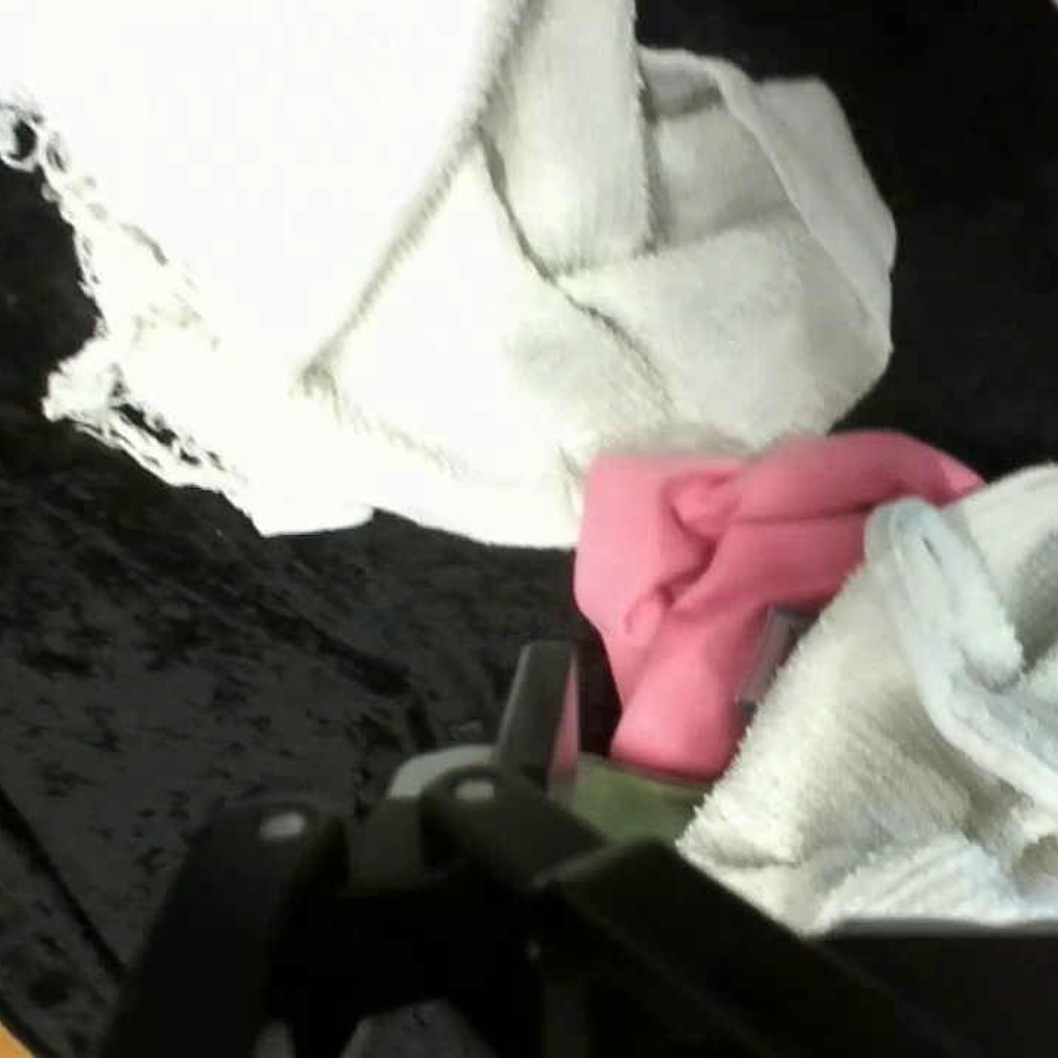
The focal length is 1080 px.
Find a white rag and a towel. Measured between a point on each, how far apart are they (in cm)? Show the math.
White rag: at (487, 252), depth ≈ 31.1 cm
Towel: at (722, 538), depth ≈ 34.4 cm
Difference across the image ≈ 10.8 cm
Depth difference = 34.4 - 31.1 = 3.3 cm
Straight-line distance = √(difference across the image² + depth difference²) = √(10.8² + 3.3²) = 11.3 cm
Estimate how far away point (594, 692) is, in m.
0.384
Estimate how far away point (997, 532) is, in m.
0.306
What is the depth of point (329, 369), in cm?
33.4
